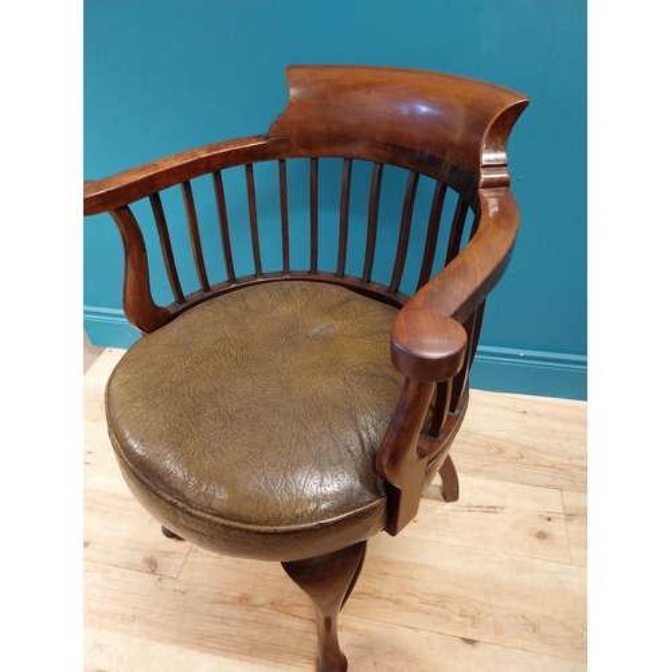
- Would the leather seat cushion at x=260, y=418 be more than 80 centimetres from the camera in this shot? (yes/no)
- Yes
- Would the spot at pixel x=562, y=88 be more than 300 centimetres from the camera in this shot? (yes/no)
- No
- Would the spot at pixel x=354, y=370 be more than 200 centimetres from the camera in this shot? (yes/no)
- No
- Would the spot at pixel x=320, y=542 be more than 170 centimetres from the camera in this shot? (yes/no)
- No
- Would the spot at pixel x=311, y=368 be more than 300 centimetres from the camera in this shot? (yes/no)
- No
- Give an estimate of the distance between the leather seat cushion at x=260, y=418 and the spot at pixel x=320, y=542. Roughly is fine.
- 20 centimetres
